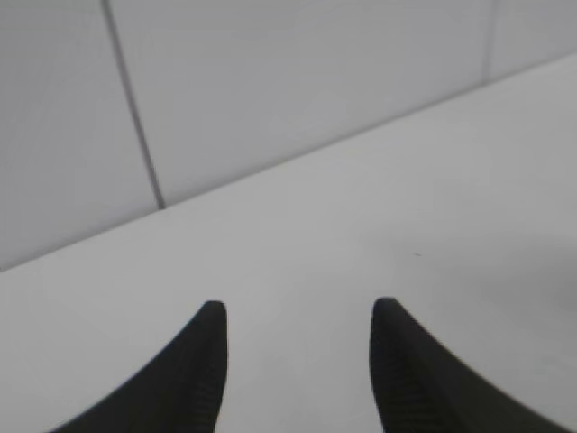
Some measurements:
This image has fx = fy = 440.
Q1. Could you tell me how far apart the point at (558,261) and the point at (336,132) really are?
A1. About 23.9 cm.

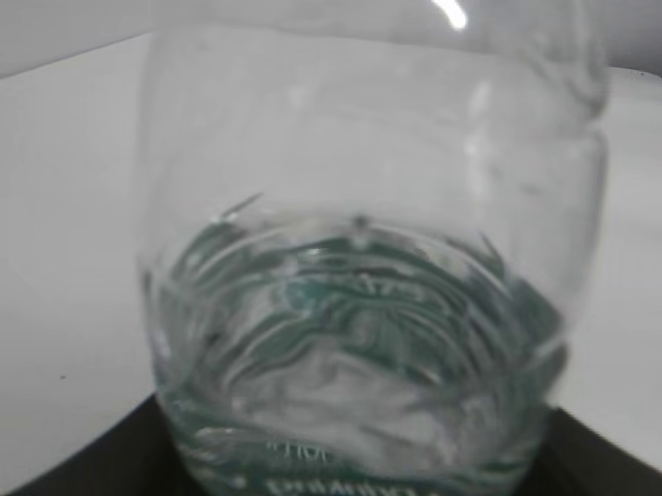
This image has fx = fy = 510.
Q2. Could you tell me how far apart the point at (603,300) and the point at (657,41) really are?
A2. About 49.0 cm.

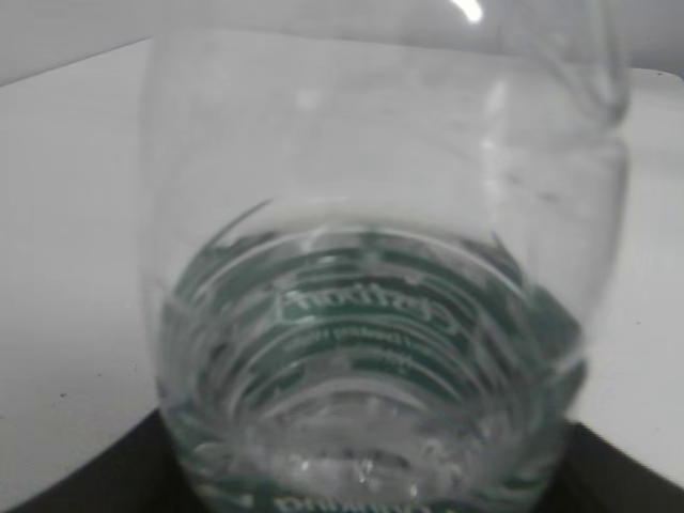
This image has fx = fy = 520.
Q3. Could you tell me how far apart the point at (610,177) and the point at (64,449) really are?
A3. About 33.8 cm.

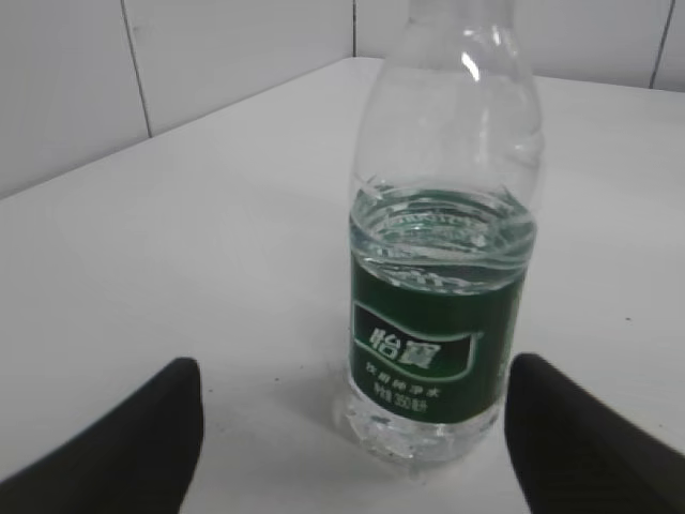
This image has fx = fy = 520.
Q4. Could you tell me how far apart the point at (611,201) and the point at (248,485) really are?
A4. About 31.5 cm.

